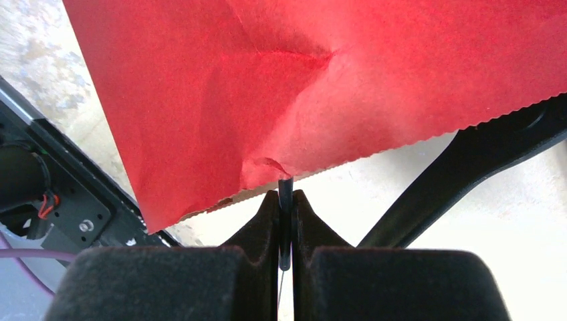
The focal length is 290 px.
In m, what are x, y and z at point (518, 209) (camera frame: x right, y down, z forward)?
(0.189, 0.037, 0.234)

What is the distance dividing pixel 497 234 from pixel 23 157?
0.453 meters

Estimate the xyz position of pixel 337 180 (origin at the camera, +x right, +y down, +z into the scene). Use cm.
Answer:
(4.4, 1.4, 25.8)

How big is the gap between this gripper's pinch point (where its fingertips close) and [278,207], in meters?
0.035

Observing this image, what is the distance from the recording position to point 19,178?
0.906 feet

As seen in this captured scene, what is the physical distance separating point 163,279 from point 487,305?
0.035 metres

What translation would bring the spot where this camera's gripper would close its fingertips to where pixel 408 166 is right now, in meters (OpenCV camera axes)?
(0.102, -0.014, 0.094)

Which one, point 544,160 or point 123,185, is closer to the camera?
point 544,160

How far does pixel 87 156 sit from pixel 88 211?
0.060 meters

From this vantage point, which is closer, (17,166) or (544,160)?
(544,160)

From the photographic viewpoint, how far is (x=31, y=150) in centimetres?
29.9

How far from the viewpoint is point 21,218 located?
1.057 ft

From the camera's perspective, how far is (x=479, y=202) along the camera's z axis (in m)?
0.239

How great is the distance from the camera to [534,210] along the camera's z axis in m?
0.232

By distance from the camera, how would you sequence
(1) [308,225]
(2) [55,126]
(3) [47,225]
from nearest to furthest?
1. (1) [308,225]
2. (2) [55,126]
3. (3) [47,225]

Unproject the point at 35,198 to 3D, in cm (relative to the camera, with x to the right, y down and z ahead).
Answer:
(-26.1, 3.5, 29.3)

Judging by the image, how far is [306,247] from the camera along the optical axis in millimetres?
76

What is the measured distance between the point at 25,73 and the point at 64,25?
7.3cm

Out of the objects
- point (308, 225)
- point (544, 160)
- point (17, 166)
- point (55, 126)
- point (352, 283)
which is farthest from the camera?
point (55, 126)

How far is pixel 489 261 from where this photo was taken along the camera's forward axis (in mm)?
250

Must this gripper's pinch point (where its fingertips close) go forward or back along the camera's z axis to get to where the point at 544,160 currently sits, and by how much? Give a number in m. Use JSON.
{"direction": "forward", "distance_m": 0.072}

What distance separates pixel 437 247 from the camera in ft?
0.840

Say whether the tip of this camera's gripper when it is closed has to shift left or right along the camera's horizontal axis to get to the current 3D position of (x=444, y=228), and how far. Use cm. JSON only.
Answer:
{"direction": "right", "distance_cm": 13.8}

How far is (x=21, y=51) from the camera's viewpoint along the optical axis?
288 millimetres

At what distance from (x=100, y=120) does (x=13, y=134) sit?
10.3 cm

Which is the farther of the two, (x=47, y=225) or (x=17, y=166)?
(x=47, y=225)

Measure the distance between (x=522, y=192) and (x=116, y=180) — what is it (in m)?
0.381
